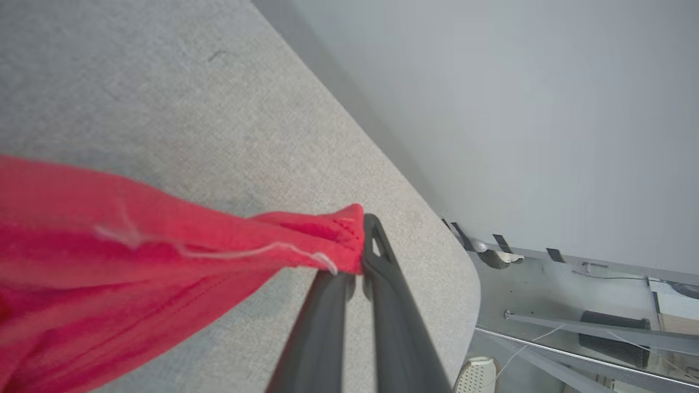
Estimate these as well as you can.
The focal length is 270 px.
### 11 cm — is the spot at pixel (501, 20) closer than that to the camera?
no

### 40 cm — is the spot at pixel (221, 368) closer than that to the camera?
yes

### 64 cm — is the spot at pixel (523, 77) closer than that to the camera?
yes

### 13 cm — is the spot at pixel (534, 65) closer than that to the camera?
no

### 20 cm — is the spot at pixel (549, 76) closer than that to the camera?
no

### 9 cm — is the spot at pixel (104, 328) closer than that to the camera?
no

